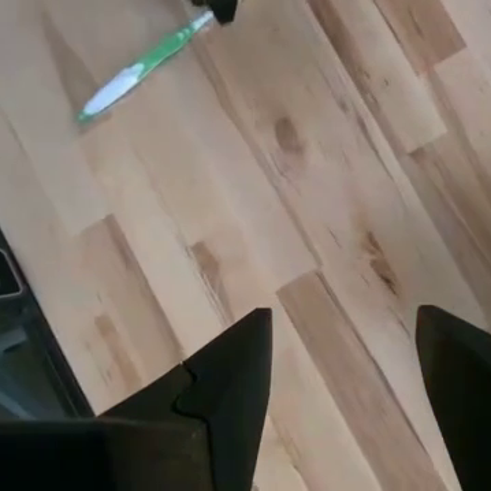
From the jaws, how far left or right is the toothbrush seen at (171, 43)?
[A] left: 12 centimetres
[B] right: 12 centimetres
=> A
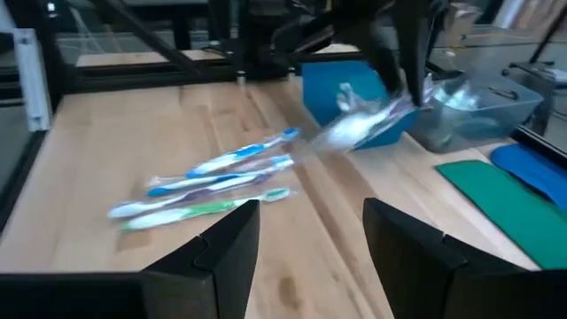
From the jaws, how far left or right is the toothbrush seen at (164, 217)?
[A] right: 15 centimetres
[B] left: 15 centimetres
=> B
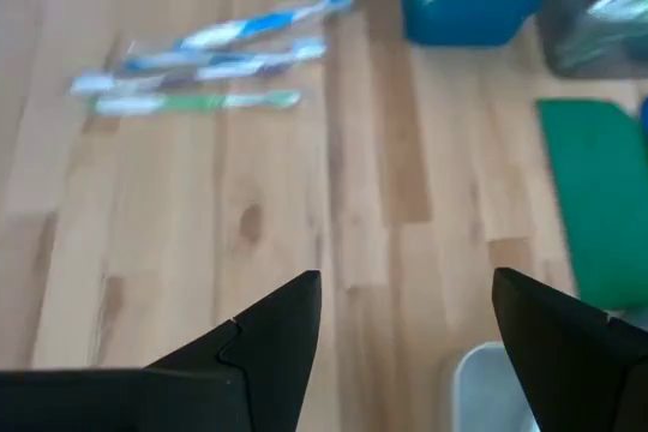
From the jaws, how far left or right is the toothbrush seen at (138, 103)?
[A] left: 23 centimetres
[B] right: 23 centimetres
=> A
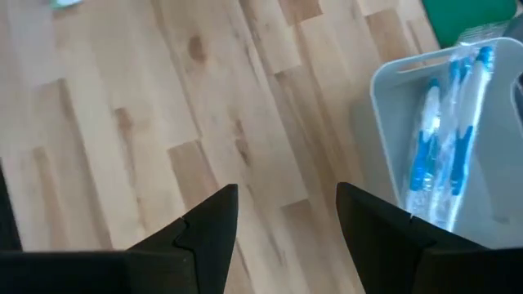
From the jaws, how far left or right is the toothbrush seen at (475, 86)?
[A] right: 15 centimetres
[B] left: 15 centimetres
=> A
